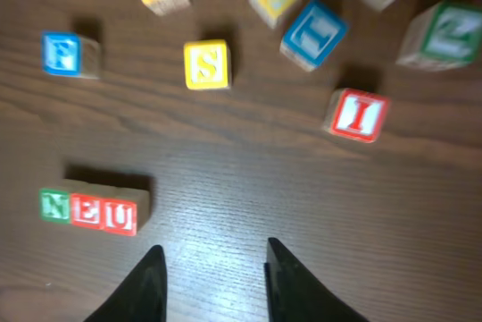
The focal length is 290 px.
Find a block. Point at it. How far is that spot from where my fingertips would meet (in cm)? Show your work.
Where the fingertips would meet: pixel (206, 266), depth ≈ 9.5 cm
Block: pixel (318, 30), depth ≈ 18.6 cm
Ahead = object depth − fingertip depth = 18.6 − 9.5 = 9.1 cm
Right of the fingertips ≈ 7.2 cm
Down from the fingertips ≈ -11.8 cm
Straight-line distance = √(ahead² + right² + down²) = √(9.1² + 7.2² + (-11.8)²) = 16.5 cm
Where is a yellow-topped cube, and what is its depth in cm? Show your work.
Position in the image: (206, 54)
Edge pixels: (206, 41), (208, 89)
Span in pixels = √((208 − 206)² + (89 − 41)²) = 48 px
Physical span ≈ 3.2 cm
Depth = focal length × physical span / span in pixels = 290 × 3.2 / 48 = 19.3 cm
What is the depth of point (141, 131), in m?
0.255
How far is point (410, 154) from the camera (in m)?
0.217
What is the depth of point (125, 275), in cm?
28.9
